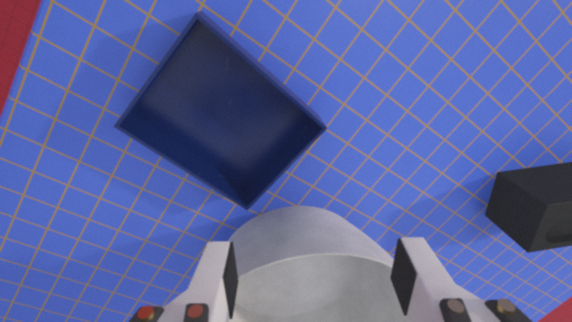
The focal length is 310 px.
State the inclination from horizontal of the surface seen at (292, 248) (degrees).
82 deg.
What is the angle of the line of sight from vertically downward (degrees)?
29 deg.
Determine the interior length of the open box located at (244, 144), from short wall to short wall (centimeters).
8 cm.
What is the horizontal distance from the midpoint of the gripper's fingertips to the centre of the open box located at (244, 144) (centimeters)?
5 cm.
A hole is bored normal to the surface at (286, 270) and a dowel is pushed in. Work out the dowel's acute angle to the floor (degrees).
90 deg.
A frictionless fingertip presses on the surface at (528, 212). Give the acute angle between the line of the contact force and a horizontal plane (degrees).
0 deg.
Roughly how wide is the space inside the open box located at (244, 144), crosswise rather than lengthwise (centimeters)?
7 cm.
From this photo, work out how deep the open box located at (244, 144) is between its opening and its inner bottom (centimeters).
2 cm.
